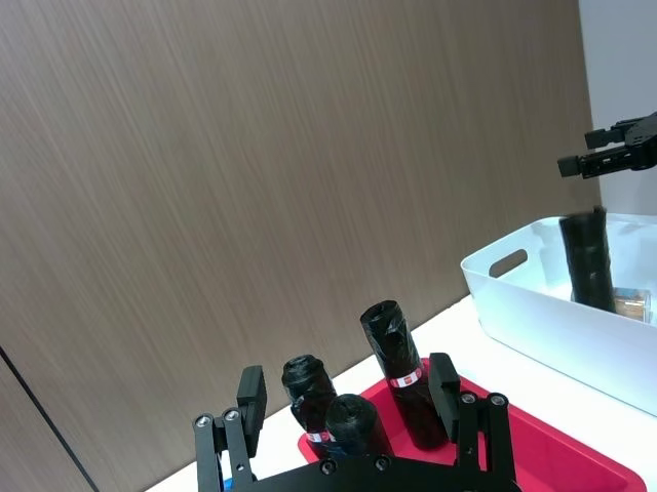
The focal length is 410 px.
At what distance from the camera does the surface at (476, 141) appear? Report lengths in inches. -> 26.4 inches.
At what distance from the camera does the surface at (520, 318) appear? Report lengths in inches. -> 19.1 inches.
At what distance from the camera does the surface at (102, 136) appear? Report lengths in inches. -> 17.5 inches.
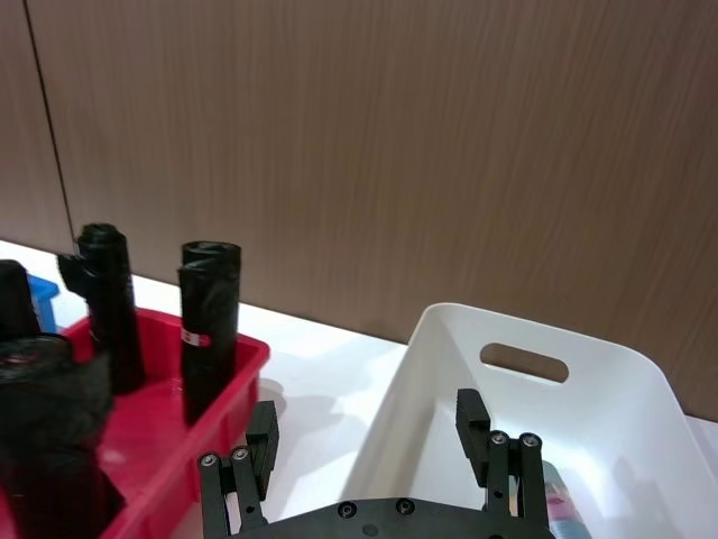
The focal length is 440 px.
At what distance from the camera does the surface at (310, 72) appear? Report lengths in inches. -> 17.7 inches.
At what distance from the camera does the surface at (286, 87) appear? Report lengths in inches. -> 18.2 inches.
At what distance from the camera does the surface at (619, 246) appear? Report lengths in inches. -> 16.9 inches.
